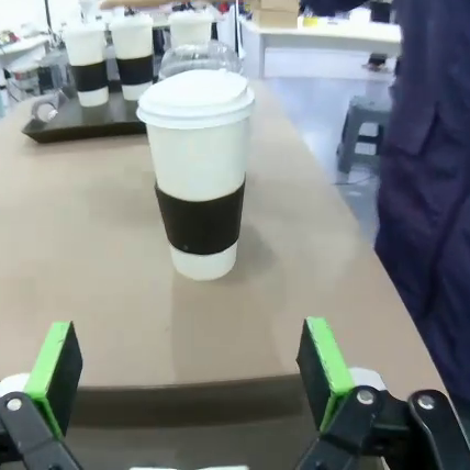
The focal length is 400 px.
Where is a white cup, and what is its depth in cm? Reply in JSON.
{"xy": [196, 113], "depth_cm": 25.9}
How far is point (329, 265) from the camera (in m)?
0.36
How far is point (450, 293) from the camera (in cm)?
33.8
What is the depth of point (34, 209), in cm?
47.9
